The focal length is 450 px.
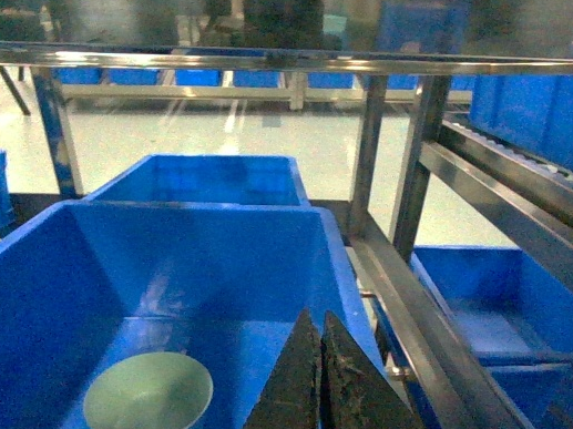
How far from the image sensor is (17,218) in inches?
40.22

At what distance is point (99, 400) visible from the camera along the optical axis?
1.383 feet

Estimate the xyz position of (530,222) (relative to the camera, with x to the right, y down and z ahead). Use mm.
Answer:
(285, 9, 522)

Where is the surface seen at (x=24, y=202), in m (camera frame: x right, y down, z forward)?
(-0.618, -0.029, 1.025)

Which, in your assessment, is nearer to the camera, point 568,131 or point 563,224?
point 563,224

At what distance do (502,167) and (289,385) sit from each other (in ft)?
2.32

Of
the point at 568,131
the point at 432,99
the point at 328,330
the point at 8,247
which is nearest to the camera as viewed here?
the point at 328,330

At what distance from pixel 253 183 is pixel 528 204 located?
0.60m

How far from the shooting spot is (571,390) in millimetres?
292

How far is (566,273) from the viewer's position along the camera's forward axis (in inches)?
17.90

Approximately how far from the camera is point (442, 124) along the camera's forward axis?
35.14 inches

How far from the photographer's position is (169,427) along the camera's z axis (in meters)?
0.44

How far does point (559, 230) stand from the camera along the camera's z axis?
48.5 cm

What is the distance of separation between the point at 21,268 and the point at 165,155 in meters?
0.57

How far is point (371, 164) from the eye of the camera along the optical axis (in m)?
0.97

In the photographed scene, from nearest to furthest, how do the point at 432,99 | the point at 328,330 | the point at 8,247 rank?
the point at 328,330
the point at 8,247
the point at 432,99

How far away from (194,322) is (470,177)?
1.541ft

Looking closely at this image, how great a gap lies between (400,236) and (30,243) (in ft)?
2.56

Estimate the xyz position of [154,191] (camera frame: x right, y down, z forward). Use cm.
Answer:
(-29.6, -5.3, 98.9)

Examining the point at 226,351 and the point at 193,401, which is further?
the point at 226,351

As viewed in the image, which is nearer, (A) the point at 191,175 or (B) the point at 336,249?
(B) the point at 336,249

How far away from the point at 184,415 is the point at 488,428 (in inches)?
12.82

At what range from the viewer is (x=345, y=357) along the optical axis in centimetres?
8.1
